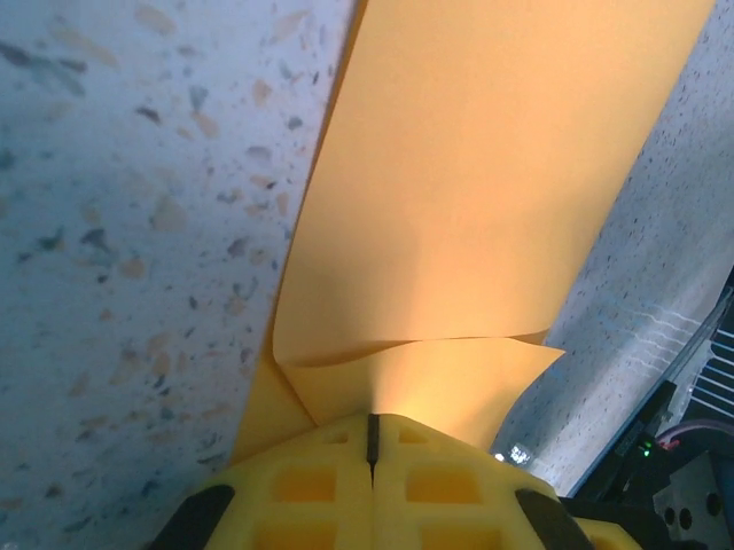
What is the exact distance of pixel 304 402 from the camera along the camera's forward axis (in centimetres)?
7.9

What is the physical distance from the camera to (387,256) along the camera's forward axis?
0.081 metres

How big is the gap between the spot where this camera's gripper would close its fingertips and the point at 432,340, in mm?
26

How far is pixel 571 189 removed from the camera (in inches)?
4.97

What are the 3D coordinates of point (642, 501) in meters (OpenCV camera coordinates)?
(0.206, 0.170, 0.330)

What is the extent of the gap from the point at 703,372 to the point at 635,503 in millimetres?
336

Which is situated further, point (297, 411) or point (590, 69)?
point (590, 69)

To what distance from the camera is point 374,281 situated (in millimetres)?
81

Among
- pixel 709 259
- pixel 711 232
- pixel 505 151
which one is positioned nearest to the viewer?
pixel 505 151

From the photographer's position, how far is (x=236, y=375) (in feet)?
0.216

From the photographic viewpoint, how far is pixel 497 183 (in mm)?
99

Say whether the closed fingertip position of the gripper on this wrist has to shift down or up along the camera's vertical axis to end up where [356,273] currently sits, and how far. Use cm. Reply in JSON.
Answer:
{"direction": "up", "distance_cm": 3.4}

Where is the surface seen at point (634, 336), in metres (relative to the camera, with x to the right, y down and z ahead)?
(0.151, 0.035, 0.249)

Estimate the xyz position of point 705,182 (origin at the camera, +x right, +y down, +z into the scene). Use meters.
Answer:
(0.176, -0.048, 0.229)

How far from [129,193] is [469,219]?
0.225ft

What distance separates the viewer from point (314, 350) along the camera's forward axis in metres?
0.076

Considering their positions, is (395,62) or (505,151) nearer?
(395,62)

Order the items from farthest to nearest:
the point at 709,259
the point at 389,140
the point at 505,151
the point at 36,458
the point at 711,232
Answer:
the point at 709,259 → the point at 711,232 → the point at 505,151 → the point at 389,140 → the point at 36,458

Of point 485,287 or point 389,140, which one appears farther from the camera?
point 485,287

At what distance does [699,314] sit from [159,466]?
1.566 feet

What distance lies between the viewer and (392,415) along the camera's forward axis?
8.8 centimetres

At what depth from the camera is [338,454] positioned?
0.238 ft

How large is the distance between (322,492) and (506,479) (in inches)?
1.12

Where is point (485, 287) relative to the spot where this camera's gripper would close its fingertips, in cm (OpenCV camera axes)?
(2.9, -3.1, 1.9)

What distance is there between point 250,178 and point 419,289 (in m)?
0.047

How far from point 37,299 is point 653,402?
45.4 centimetres

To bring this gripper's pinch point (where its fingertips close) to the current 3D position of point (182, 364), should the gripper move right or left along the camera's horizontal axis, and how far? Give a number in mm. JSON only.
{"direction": "left", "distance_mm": 26}
